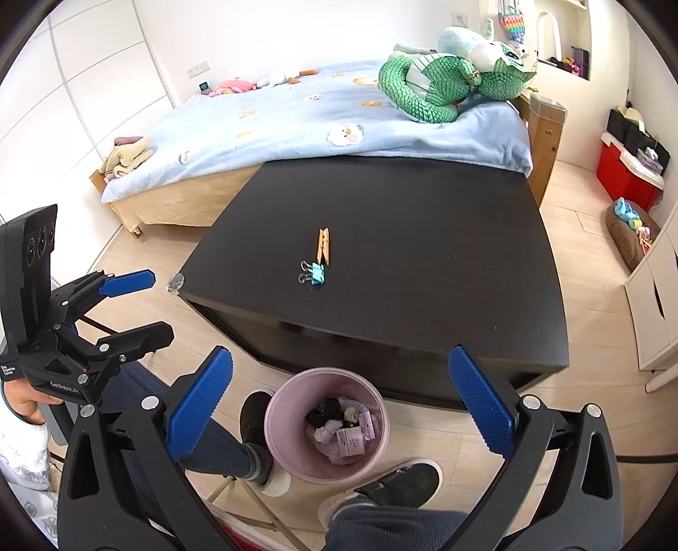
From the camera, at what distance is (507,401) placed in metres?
0.07

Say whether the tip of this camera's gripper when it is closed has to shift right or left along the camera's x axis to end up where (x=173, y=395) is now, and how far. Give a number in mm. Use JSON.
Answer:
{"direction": "left", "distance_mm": 57}

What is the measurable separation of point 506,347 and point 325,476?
1.165 ft

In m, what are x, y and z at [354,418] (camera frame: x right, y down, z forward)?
(0.034, 0.318, 0.517)

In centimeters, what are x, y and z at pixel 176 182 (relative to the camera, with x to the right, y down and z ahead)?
(-55.9, -31.8, 72.9)

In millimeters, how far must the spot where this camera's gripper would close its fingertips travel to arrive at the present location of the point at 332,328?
159

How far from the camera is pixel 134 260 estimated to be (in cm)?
115.6

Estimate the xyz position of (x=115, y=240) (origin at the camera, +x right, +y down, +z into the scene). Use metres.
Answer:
(-1.653, -0.252, 1.392)

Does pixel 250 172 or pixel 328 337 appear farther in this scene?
pixel 250 172

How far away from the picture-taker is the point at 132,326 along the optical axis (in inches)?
33.95

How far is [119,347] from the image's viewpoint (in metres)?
0.11

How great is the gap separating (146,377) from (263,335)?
0.24m

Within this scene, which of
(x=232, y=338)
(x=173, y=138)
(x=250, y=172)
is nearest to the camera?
(x=232, y=338)

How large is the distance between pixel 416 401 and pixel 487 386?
527 mm

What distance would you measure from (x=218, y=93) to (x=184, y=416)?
77.07 inches

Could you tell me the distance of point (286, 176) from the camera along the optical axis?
1.689ft

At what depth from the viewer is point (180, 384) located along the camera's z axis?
7.5 centimetres

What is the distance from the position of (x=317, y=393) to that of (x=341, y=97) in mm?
936

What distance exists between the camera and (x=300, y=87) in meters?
1.03

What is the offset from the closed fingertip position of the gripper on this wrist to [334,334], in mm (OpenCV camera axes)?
(-6, 30, 154)

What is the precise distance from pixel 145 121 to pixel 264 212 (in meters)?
2.10

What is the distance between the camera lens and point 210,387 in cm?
8.4

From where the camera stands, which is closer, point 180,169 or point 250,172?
point 250,172

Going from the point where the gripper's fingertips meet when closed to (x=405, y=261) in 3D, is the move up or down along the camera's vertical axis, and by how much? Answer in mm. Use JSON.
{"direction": "up", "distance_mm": 53}

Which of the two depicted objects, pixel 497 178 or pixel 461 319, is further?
pixel 497 178

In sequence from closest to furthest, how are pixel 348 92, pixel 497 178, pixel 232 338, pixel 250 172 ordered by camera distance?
pixel 497 178, pixel 232 338, pixel 250 172, pixel 348 92

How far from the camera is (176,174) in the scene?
2.293ft
